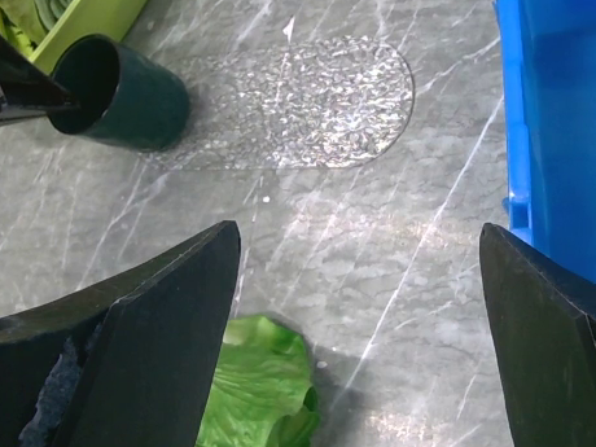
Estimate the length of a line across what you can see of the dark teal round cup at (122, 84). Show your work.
Real size ≈ 8.0 cm
Opposite edges: (108, 144), (131, 51)
Size in the image = √((131 − 108)² + (144 − 51)²) = 96 px
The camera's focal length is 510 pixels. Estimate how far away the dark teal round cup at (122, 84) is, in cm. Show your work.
Distance from the camera = focal length × real size ÷ size in the image = 510 × 8.0 ÷ 96 = 42.5 cm
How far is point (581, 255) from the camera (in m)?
0.33
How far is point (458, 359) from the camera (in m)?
0.35
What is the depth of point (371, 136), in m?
0.41
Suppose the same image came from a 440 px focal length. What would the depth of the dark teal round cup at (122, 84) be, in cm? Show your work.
Distance from the camera = focal length × real size ÷ size in the image = 440 × 8.0 ÷ 96 = 36.7 cm
